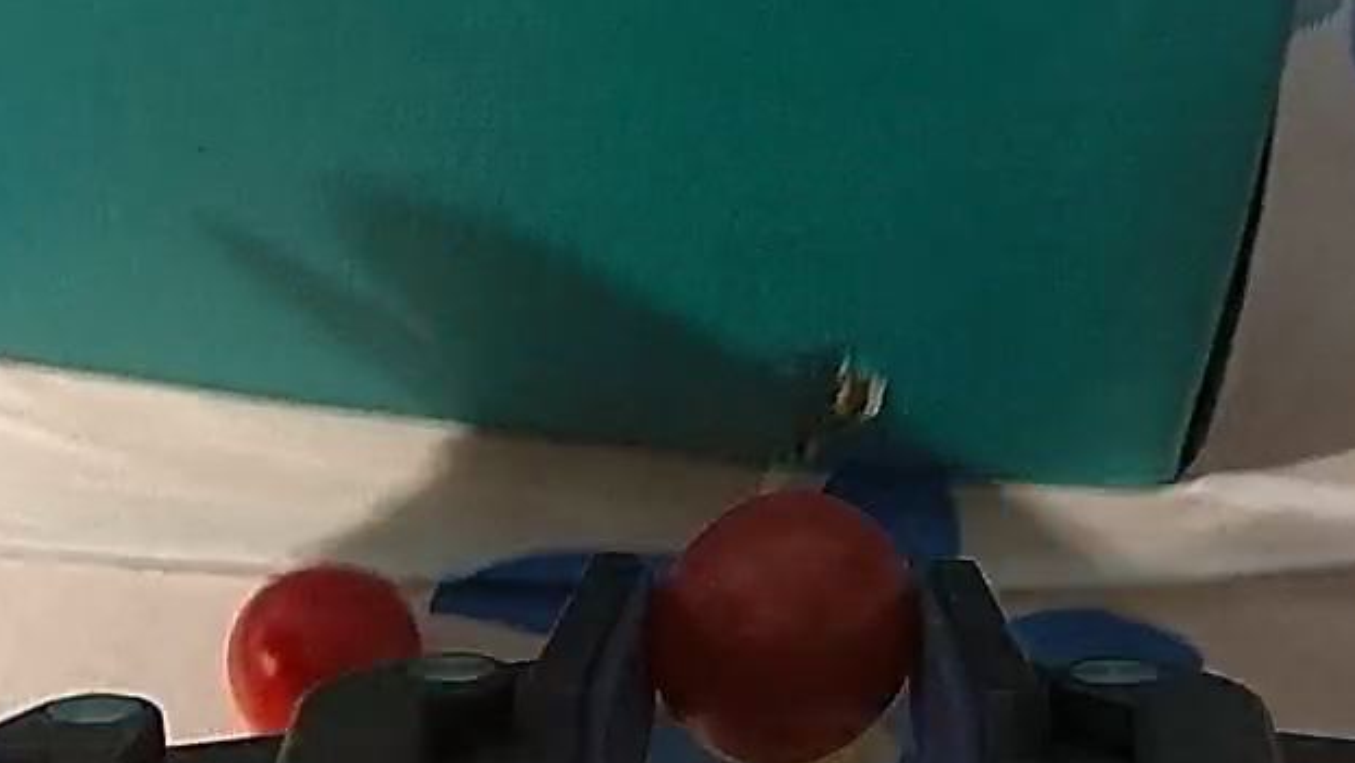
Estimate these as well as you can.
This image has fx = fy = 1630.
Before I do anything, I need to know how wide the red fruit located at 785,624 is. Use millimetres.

23 mm, roughly.

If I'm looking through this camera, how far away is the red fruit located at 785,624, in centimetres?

I'd say 13 cm.

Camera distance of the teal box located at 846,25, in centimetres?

Close to 19 cm.

